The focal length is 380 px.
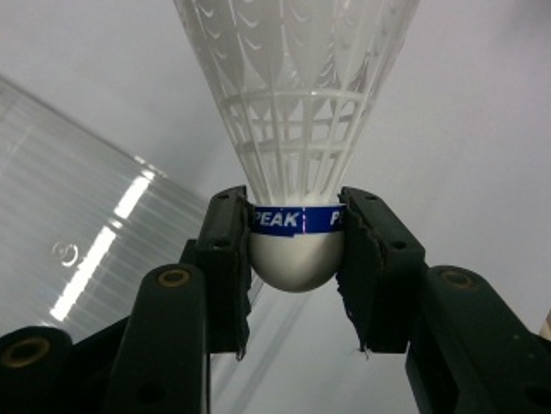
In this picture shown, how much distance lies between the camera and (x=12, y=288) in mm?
252

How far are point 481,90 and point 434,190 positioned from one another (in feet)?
0.292

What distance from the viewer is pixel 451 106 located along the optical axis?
29.2cm

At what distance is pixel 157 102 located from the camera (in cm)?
27.7

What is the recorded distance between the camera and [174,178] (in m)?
0.270

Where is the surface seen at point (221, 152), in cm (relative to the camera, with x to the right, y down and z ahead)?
(-4.0, -4.0, 27.5)

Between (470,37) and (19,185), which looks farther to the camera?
(470,37)

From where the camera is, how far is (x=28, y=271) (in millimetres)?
254

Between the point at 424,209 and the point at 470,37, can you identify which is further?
the point at 470,37

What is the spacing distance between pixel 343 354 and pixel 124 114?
0.769 feet

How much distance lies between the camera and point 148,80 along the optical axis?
279mm

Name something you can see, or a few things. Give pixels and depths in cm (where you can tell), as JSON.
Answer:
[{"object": "white plastic shuttlecock", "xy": [298, 111]}, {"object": "tray", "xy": [23, 214], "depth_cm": 25.9}]

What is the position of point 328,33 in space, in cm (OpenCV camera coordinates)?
(0.9, -2.9, 6.4)

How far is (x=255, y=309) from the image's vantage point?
0.856ft

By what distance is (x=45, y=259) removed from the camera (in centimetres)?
25.6

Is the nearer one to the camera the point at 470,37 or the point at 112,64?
the point at 112,64

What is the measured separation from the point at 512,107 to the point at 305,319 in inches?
8.89

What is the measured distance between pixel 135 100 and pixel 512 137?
0.942 feet
